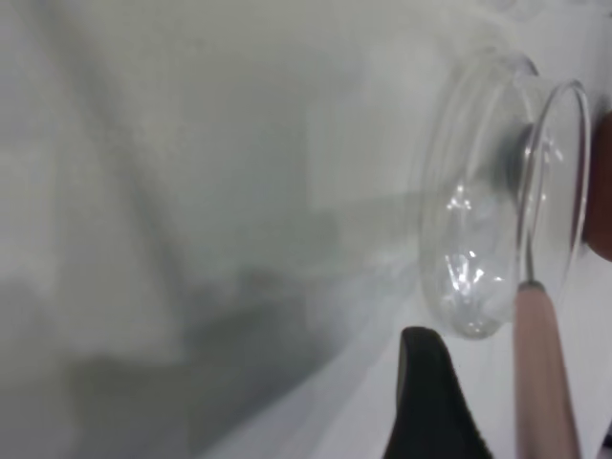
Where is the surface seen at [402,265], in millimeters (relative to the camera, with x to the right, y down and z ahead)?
(26, 8, 168)

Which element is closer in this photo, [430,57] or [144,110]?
[144,110]

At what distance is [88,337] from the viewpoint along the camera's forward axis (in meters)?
0.088

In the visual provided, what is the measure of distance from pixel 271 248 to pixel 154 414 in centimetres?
3.9

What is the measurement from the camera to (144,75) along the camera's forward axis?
89 millimetres

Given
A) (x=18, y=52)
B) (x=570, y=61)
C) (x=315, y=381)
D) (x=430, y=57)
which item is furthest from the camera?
(x=570, y=61)

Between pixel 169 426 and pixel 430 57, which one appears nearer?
pixel 169 426

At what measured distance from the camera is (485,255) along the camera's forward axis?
0.221 metres

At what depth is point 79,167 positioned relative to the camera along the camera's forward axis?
3.27 inches

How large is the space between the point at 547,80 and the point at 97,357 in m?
0.221

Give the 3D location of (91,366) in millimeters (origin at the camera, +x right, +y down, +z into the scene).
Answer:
(-34, 20, 90)

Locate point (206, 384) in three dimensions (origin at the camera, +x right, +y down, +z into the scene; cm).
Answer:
(-2.0, 2.8, 11.1)

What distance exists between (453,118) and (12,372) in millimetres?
141

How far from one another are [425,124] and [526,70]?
85mm

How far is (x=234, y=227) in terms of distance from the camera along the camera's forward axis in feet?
0.362

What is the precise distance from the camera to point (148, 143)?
9.2cm

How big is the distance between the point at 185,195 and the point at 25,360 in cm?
3.5

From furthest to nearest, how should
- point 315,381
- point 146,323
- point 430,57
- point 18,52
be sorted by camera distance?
1. point 430,57
2. point 315,381
3. point 146,323
4. point 18,52

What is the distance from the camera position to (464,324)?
0.712 feet

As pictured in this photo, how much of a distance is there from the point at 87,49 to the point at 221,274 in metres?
0.046

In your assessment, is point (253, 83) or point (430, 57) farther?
point (430, 57)

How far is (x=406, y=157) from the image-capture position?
0.160 m

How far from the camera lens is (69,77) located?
0.080 m
